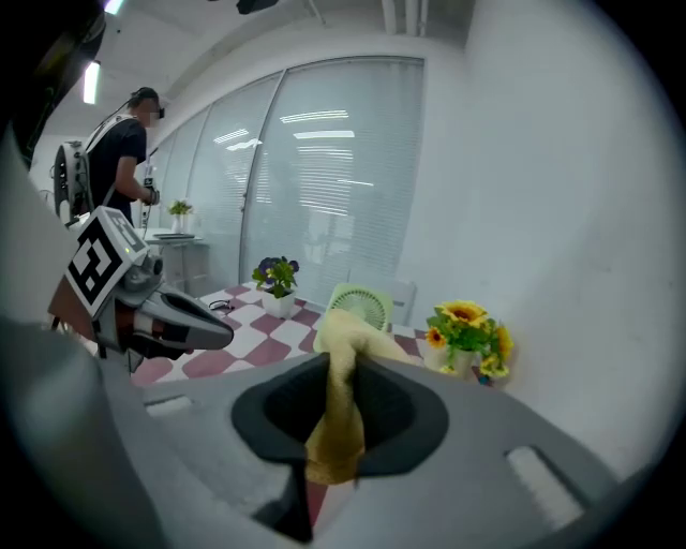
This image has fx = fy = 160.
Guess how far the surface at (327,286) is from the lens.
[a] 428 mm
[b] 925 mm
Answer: b
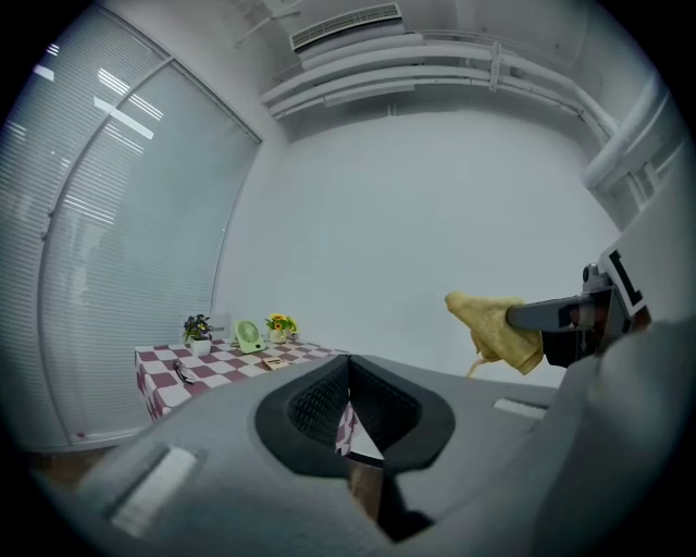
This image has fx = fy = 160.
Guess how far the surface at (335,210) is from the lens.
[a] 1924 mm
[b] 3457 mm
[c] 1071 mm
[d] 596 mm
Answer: c
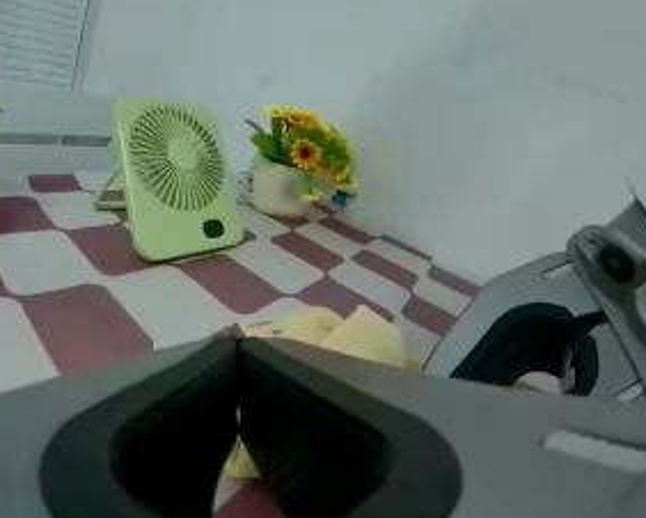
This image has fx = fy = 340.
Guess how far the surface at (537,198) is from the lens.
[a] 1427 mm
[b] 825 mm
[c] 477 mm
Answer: c
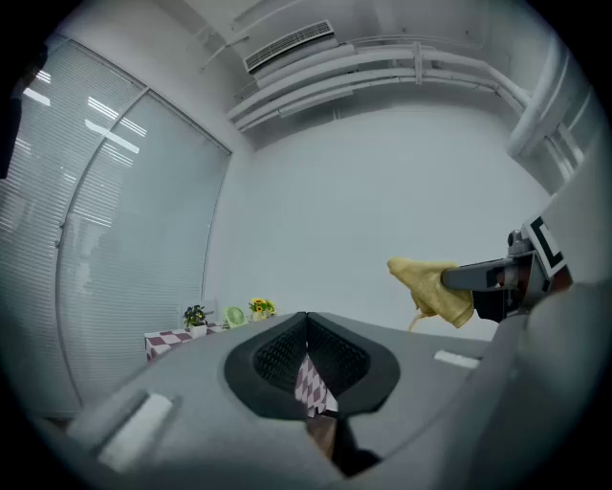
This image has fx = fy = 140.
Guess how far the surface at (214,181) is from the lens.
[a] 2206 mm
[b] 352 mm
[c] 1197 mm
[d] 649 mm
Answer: c
